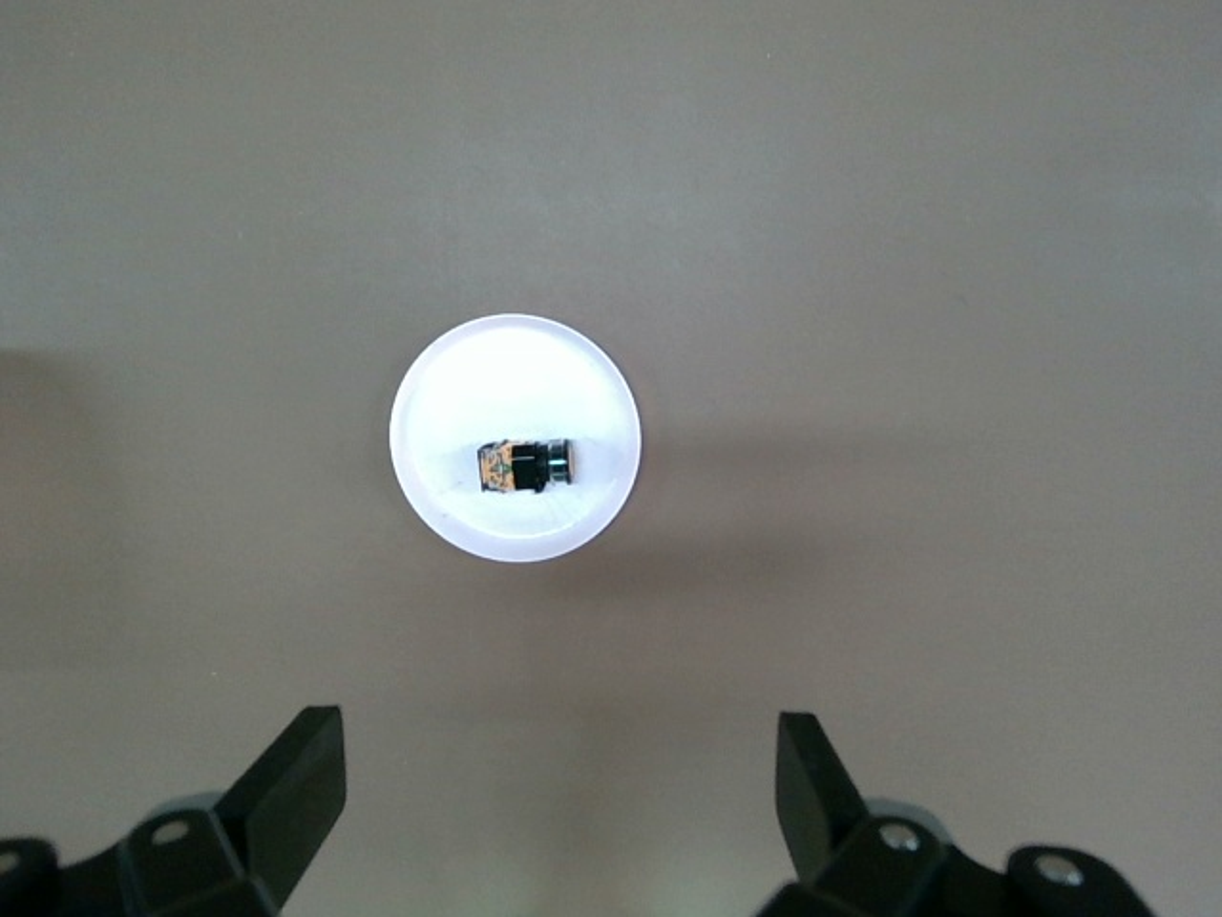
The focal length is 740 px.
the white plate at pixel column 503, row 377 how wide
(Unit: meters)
0.186
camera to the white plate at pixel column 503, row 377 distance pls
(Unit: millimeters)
555
